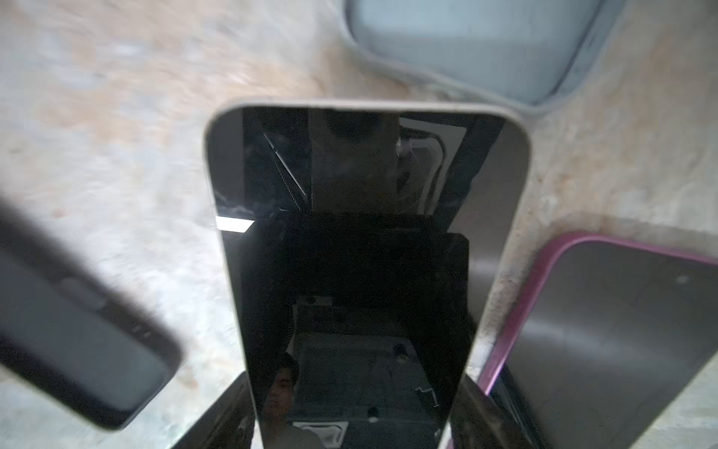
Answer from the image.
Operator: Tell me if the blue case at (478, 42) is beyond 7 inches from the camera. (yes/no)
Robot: no
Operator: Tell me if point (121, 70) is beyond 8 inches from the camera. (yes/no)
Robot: no
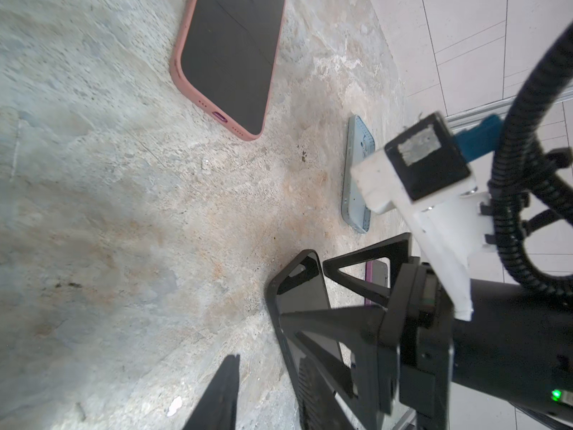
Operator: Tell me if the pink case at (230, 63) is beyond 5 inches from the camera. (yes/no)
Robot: yes
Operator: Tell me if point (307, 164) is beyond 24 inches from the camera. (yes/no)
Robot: no
